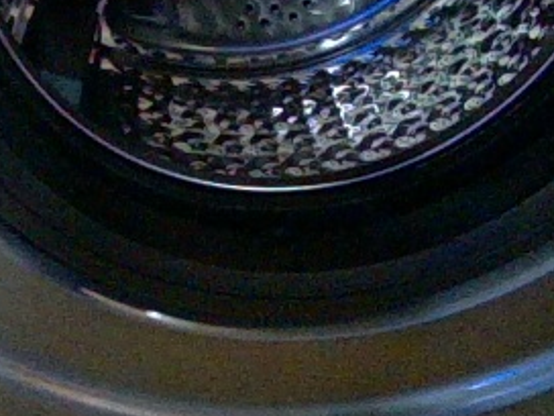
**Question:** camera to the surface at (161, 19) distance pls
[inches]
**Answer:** It's 30.1 inches away.

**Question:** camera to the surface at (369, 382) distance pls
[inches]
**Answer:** It's 18.2 inches away.

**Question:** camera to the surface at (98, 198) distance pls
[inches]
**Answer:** It's 15.9 inches away.

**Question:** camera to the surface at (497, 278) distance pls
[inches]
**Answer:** It's 17.1 inches away.

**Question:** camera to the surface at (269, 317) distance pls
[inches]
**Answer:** It's 17.2 inches away.

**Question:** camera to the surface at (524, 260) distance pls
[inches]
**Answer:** It's 16.9 inches away.

